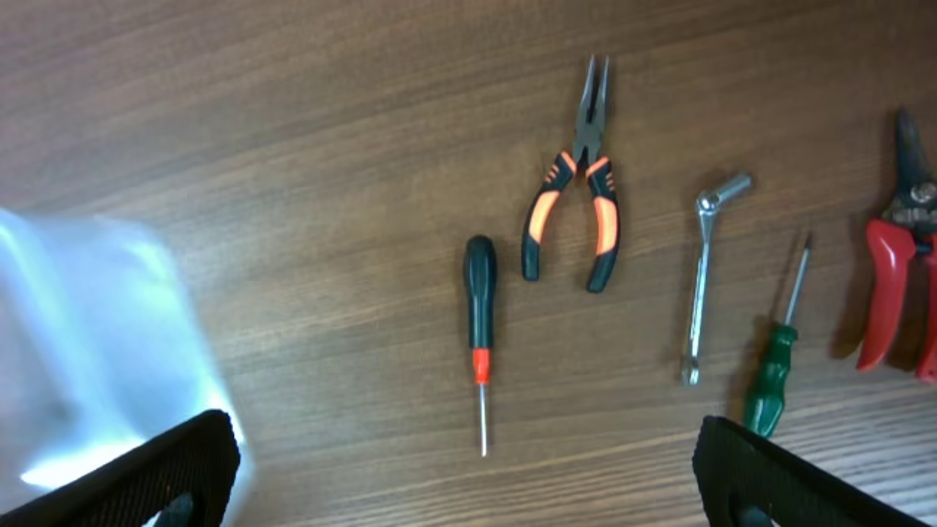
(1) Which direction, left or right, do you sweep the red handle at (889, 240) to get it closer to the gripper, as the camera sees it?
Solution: left
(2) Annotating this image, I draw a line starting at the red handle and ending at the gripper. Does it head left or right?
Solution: left
